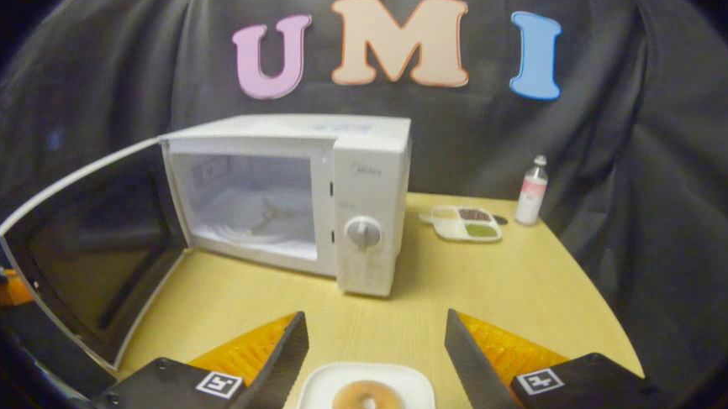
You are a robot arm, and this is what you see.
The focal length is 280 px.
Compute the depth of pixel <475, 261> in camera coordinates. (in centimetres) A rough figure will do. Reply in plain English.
In this image, the depth of pixel <475, 261> is roughly 47 centimetres.
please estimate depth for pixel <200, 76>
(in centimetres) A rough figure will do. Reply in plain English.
In camera coordinates, pixel <200, 76> has a depth of 68 centimetres.
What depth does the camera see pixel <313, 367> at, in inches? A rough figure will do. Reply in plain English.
The camera is separated from pixel <313, 367> by 10 inches.
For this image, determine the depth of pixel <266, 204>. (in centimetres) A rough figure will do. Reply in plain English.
Pixel <266, 204> is at a depth of 56 centimetres.
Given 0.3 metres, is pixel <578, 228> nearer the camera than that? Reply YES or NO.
NO
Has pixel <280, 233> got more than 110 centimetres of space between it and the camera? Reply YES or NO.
NO
